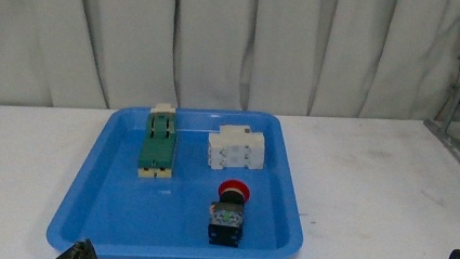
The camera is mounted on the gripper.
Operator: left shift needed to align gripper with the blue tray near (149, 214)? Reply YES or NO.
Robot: YES.
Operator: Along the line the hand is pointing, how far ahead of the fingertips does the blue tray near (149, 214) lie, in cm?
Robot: 33.6
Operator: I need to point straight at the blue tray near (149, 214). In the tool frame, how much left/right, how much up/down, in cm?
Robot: left 9.8, down 25.1
